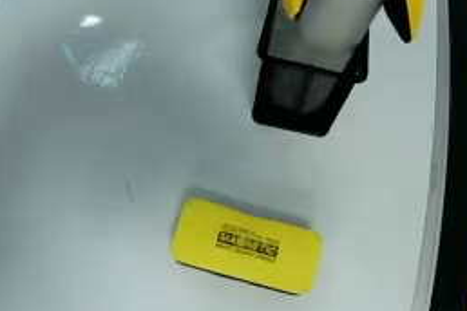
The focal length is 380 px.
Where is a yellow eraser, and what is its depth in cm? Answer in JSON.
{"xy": [223, 241], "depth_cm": 27.5}
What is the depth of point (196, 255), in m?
0.268
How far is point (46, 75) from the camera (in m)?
0.318
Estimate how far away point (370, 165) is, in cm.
34.6
